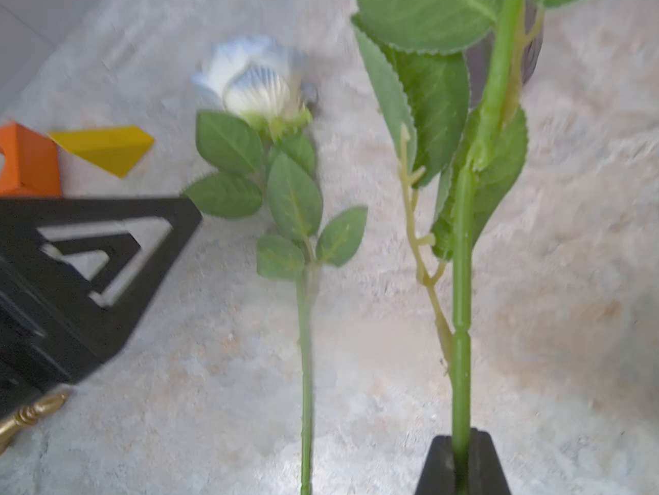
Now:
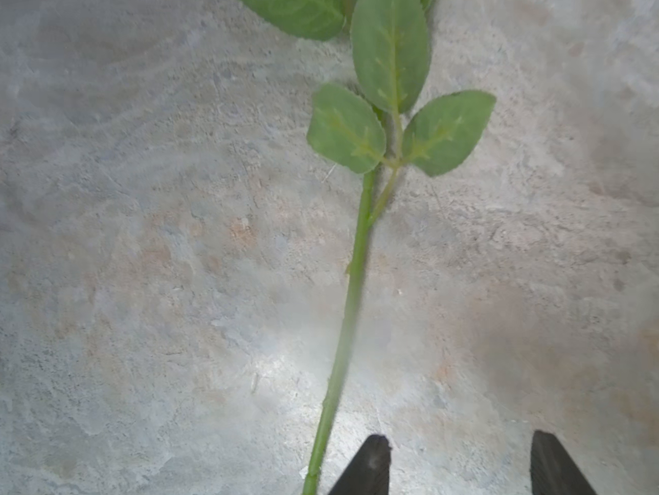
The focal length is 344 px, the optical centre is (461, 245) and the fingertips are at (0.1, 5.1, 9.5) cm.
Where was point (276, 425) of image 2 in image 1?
[275, 461]
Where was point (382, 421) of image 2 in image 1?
[344, 434]
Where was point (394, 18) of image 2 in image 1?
[291, 187]
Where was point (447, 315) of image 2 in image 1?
[369, 349]
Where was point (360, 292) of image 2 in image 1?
[311, 354]
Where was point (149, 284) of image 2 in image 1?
[177, 397]
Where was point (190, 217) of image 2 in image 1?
[196, 345]
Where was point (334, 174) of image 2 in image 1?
[279, 287]
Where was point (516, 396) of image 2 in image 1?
[427, 386]
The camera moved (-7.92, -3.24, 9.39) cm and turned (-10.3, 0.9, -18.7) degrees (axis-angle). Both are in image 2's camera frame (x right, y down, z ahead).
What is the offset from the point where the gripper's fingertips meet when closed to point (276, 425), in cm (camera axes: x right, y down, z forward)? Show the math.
Same point in image 1: (275, 461)
Lens distortion: small
With the camera's turn undone = (275, 461) rotated by (10.3, -0.9, 18.7) degrees = (236, 321)
Parallax in y = 321 − 425 = -104 px
Pixels from centre = 321 − 245 = 76 px
Depth = (focal length × move down − pixels from centre × move ahead) ÷ parallax = (344 × (-3.24) − 76 × 9.39) ÷ (-104) = (-1114.56 − 713.64) ÷ (-104) = -1828.2 ÷ (-104) = 17.6 cm
Right of the camera ≈ -9.5 cm
Down from the camera ≈ 8.5 cm
Offset = (right, down, depth) − fingertips = (-9.5, 8.5, 17.6) − (0.1, 5.1, 9.5) = (-9.6, 3.4, 8.1) cm
Between the fingers? no
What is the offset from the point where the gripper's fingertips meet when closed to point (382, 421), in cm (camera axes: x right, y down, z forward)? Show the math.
Same point in image 1: (344, 434)
Lens distortion: small
With the camera's turn undone = (344, 434) rotated by (10.3, -0.9, 18.7) degrees = (304, 318)
Parallax in y = 318 − 421 = -103 px
Pixels from centre = 318 − 245 = 73 px
Depth = (focal length × move down − pixels from centre × move ahead) ÷ parallax = (344 × (-3.24) − 73 × 9.39) ÷ (-103) = (-1114.56 − 685.47) ÷ (-103) = -1800.03 ÷ (-103) = 17.5 cm
Right of the camera ≈ -4.0 cm
Down from the camera ≈ 8.3 cm
Offset = (right, down, depth) − fingertips = (-4.0, 8.3, 17.5) − (0.1, 5.1, 9.5) = (-4.1, 3.2, 8.0) cm
Between the fingers? no
